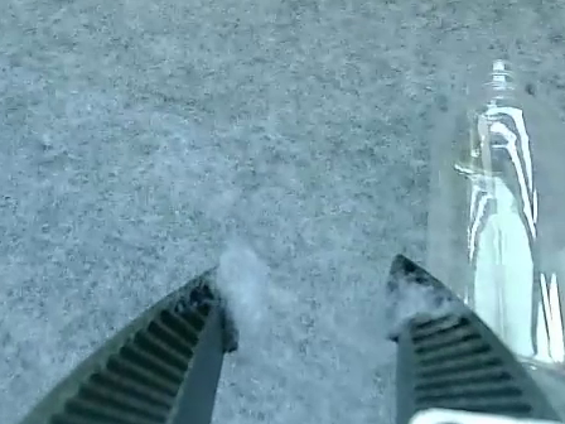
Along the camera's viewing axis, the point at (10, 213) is 20 centimeters out.
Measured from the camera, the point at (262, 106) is 22 centimeters away.
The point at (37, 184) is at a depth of 21 centimeters.
